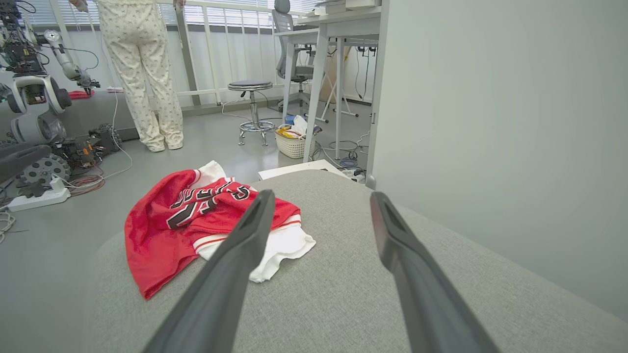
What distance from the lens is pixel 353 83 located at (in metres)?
2.86

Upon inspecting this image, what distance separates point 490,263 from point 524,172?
24.3 cm

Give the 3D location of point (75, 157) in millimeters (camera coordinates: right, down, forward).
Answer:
(-1420, -106, 1391)

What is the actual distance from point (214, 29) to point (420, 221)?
2974mm

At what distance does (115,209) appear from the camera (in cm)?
111.7

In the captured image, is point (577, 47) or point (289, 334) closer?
point (289, 334)

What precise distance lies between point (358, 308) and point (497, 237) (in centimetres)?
45.0

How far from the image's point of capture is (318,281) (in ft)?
0.97

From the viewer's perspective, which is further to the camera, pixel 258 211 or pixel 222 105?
pixel 222 105

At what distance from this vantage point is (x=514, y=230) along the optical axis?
1.626 feet

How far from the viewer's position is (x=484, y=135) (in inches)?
19.69

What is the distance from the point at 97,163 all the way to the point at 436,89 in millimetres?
1953

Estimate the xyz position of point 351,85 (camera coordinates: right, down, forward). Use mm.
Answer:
(467, -1083, 2912)

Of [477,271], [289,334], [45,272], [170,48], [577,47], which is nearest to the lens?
[289,334]

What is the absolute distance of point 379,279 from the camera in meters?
0.29

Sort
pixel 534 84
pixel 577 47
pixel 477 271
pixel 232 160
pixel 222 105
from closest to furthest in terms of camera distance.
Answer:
pixel 477 271
pixel 577 47
pixel 534 84
pixel 232 160
pixel 222 105

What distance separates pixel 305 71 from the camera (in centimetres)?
254.4

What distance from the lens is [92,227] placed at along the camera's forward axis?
1002 mm

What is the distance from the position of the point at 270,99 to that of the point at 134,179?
2041 mm

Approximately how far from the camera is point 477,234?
0.57 meters

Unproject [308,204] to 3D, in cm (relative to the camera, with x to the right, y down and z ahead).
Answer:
(-0.9, 5.6, 45.4)

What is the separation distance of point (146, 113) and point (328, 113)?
1.71 metres

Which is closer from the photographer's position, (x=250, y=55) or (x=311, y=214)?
(x=311, y=214)
